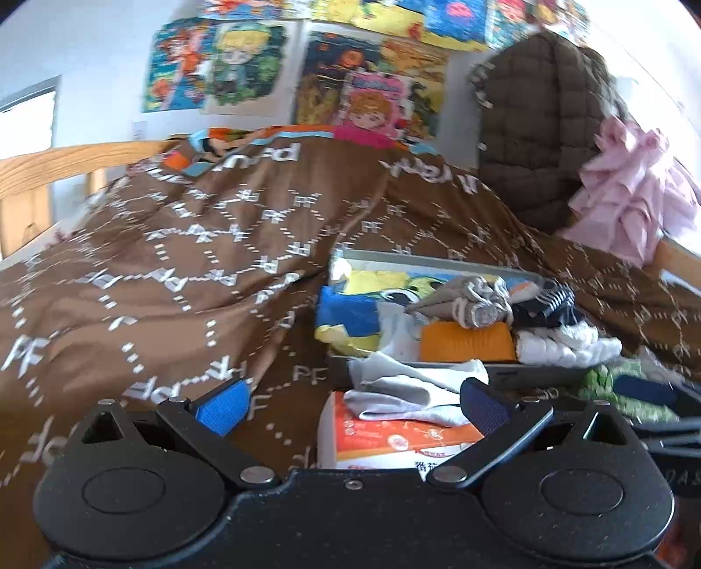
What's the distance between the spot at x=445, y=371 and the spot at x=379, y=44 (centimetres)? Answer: 117.5 centimetres
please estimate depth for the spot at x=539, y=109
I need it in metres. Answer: 0.690 metres
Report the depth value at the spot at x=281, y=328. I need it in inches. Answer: 11.9 inches
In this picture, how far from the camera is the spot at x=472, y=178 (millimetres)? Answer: 696 millimetres
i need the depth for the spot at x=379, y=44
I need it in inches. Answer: 35.5 inches
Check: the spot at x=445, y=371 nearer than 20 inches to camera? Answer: Yes
